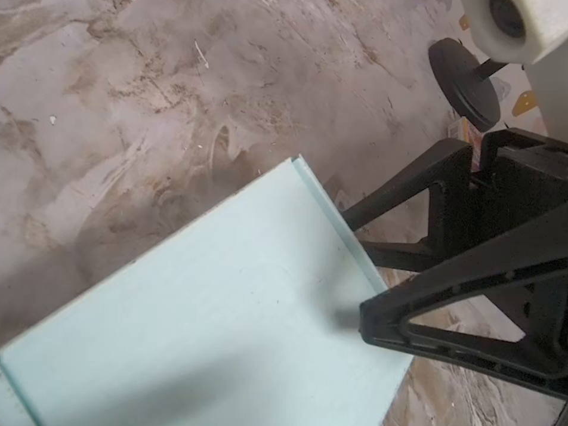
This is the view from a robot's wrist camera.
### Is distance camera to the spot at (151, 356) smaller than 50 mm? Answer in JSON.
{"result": false}

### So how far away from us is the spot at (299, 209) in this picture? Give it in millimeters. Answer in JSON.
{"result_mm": 183}

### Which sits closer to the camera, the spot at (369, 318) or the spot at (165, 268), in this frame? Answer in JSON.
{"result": "spot at (165, 268)"}

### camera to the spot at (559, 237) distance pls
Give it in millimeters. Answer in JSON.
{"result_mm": 142}

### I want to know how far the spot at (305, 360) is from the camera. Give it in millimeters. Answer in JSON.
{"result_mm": 150}

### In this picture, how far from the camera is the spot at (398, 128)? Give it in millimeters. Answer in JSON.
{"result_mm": 389}

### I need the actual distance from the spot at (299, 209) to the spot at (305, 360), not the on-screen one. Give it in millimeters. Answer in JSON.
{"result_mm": 62}

